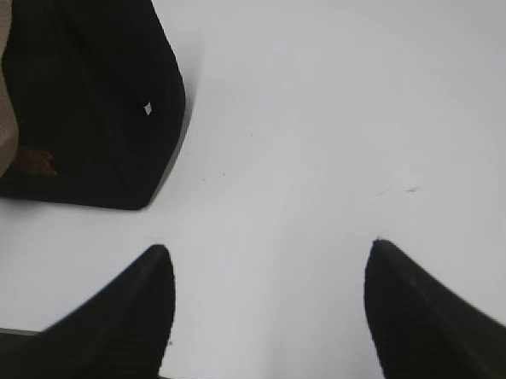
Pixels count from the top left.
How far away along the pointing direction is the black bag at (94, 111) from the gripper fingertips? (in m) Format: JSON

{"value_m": 0.206}

